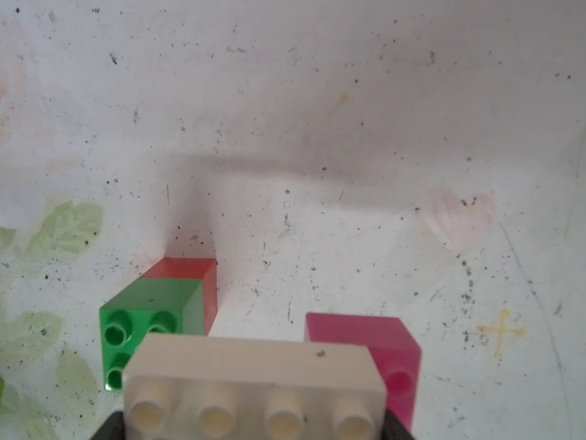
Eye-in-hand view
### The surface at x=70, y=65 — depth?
7.3in

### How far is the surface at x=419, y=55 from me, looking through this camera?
7.6in

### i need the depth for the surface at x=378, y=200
8.0in

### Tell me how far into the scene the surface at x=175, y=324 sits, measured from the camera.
5.0in

